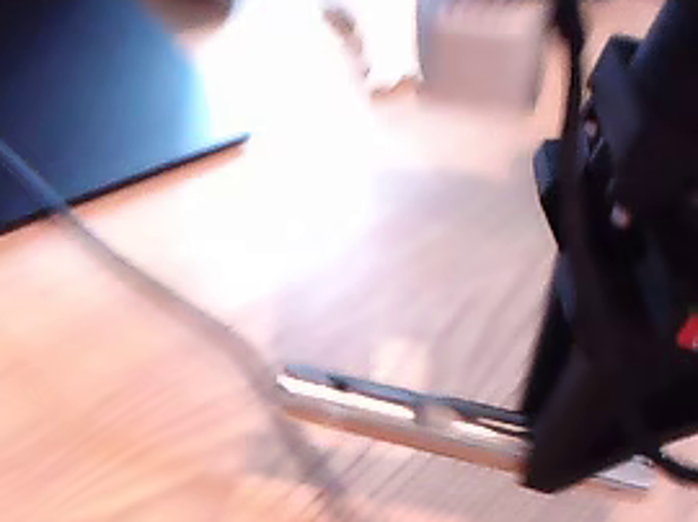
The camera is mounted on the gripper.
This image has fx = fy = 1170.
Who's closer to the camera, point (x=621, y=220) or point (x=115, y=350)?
Point (x=621, y=220).
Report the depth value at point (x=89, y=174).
Around 48.2 centimetres.
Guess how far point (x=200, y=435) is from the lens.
Estimated at 40.1 centimetres.
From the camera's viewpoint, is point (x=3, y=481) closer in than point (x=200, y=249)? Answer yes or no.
yes
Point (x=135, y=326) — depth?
Estimated at 43.3 centimetres.
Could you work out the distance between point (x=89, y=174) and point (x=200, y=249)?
That's roughly 5.9 centimetres.
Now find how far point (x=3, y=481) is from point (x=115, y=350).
Best guess: 6.9 centimetres.
